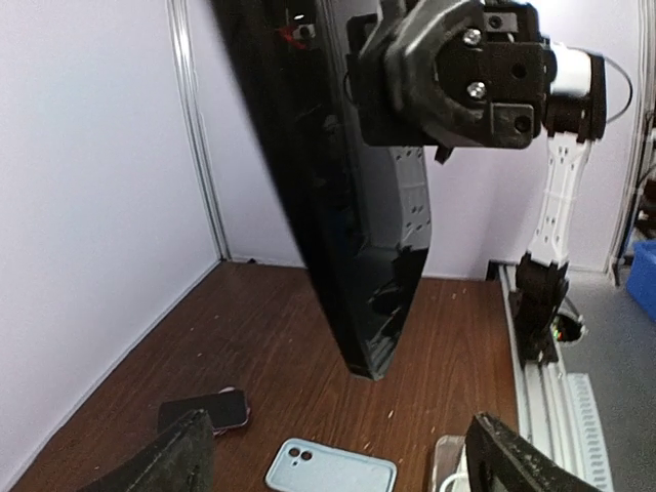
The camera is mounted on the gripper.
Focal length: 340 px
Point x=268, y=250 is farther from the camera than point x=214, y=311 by 21.5 cm.
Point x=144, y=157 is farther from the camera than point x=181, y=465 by 59.0 cm.
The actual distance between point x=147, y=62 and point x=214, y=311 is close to 59.0 cm.
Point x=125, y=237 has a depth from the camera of 62.7 cm.
